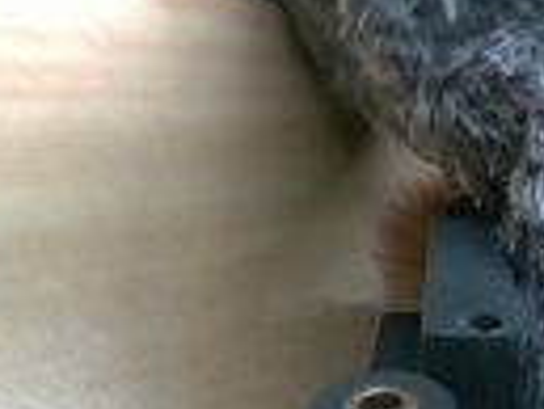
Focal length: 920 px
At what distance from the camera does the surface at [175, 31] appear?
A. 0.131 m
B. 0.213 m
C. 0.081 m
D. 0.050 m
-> B
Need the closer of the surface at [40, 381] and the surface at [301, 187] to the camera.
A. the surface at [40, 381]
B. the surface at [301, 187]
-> A
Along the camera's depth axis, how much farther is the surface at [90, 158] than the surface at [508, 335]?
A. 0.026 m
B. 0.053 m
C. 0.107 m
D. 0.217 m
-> C
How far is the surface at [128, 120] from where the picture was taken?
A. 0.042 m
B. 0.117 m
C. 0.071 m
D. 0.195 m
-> D
